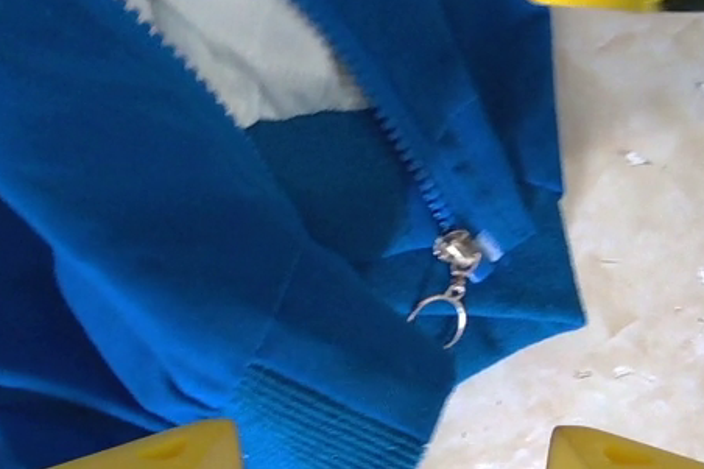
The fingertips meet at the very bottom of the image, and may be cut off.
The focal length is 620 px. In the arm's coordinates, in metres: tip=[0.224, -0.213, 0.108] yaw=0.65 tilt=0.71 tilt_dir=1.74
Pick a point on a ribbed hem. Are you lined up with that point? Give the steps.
Ribbed hem: pixel (315, 452)
Where the gripper would land if lowered vertically: (340, 426)
Offset right in the image ~ -0.004 m
Offset up in the image ~ -0.006 m
Image right, in the arm's axes = (cos(yaw), sin(yaw)) = (cos(0.65), sin(0.65)) = (0.796, 0.605)
Image up, in the arm's axes = (-sin(yaw), cos(yaw)) = (-0.605, 0.796)
Move = offset right * image right + offset up * image up = -0.004 * (0.796, 0.605) + (-0.006) * (-0.605, 0.796) = (0.000, -0.007) m
New position = tip + move = (0.224, -0.213) + (0.000, -0.007) = (0.224, -0.220) m
Length of the move = sqrt(0.000**2 + (-0.007)**2) = 0.007 m
Lined up (within 0.02 m)? 0.007 < 0.02, so yes
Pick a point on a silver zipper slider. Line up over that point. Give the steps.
Silver zipper slider: pixel (455, 253)
Where the gripper would land if lowered vertically: (340, 426)
Offset right in the image ~ 0.046 m
Offset up in the image ~ 0.041 m
Image right, in the arm's axes = (cos(yaw), sin(yaw)) = (cos(0.65), sin(0.65)) = (0.796, 0.605)
Image up, in the arm's axes = (-sin(yaw), cos(yaw)) = (-0.605, 0.796)
Move = offset right * image right + offset up * image up = 0.046 * (0.796, 0.605) + 0.041 * (-0.605, 0.796) = (0.012, 0.060) m
New position = tip + move = (0.224, -0.213) + (0.012, 0.060) = (0.236, -0.153) m
Length of the move = sqrt(0.012**2 + 0.060**2) = 0.061 m
Lined up before moving (within 0.02 m)? 0.061 >= 0.02, so no
